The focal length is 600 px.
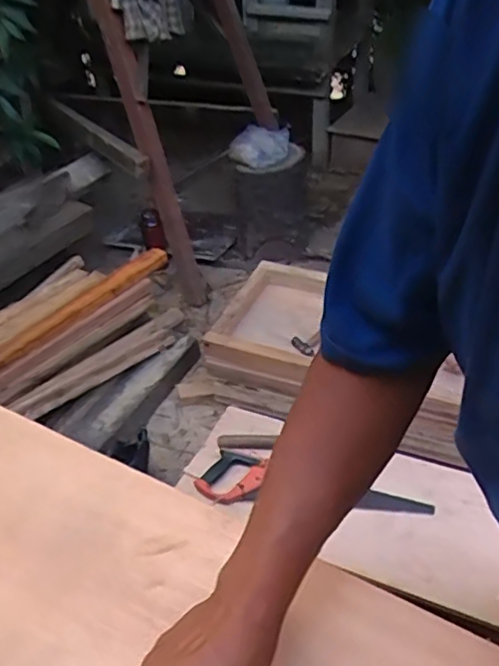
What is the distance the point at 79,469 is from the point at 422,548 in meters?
0.747

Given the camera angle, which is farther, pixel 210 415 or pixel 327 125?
pixel 327 125

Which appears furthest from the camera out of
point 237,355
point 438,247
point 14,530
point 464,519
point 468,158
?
point 237,355

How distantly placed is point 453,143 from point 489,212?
0.137 feet

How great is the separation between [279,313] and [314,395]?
1.313 metres

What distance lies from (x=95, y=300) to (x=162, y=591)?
4.071 feet

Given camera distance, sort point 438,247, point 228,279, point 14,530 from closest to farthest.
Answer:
point 438,247 → point 14,530 → point 228,279

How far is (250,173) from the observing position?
2.041m

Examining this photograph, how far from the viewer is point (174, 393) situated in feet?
5.824

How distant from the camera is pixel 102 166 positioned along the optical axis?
209.3 centimetres

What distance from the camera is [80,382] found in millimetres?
1594

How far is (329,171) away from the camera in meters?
2.542

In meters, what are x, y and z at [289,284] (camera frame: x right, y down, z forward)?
(0.123, -0.148, 1.854)

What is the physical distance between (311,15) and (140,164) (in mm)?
1130

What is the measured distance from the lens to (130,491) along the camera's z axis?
0.626 metres

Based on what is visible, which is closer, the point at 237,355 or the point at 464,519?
the point at 464,519

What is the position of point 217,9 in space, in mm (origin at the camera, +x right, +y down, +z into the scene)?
(-106, -1073, 2022)

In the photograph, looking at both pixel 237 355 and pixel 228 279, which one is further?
pixel 228 279

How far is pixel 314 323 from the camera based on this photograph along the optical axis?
1.768 m

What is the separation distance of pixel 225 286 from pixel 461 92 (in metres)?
1.966

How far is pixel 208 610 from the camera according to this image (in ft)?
1.401

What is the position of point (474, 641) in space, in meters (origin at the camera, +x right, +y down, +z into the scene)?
(0.191, 0.262, 0.499)

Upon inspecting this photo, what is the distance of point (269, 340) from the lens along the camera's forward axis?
5.553ft
